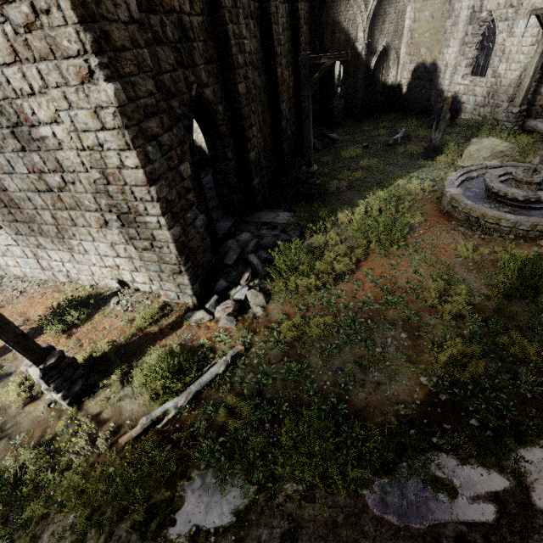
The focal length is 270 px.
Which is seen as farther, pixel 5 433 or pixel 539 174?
pixel 539 174

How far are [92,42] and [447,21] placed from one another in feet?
71.9

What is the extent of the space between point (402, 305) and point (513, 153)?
9797mm

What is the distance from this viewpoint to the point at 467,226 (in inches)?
318

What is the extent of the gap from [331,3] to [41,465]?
84.2 feet

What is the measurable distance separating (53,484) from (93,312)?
4.28m

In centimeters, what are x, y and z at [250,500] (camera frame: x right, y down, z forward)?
(-31, 338, 402)

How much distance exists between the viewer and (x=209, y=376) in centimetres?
552

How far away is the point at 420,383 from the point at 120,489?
5385mm

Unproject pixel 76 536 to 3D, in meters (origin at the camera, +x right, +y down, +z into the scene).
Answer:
(-2.90, 3.94, 4.04)

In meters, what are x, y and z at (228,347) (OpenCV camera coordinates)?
(-0.97, 1.73, 6.18)

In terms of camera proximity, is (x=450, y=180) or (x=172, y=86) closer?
(x=172, y=86)

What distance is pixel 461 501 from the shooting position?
363 cm

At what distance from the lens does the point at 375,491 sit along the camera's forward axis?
3.87 meters

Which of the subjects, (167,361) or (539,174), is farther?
(539,174)

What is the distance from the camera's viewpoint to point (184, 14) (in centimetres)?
623

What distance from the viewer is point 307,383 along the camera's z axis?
16.9 feet

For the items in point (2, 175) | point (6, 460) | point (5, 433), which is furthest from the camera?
point (2, 175)

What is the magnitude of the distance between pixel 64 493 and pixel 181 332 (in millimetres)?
3348

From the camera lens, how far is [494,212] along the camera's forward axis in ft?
24.7

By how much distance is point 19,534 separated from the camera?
4.19 m

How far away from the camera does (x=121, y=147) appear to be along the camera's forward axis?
4.82 meters

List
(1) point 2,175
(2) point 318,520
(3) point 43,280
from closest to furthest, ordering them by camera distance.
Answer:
(2) point 318,520
(1) point 2,175
(3) point 43,280
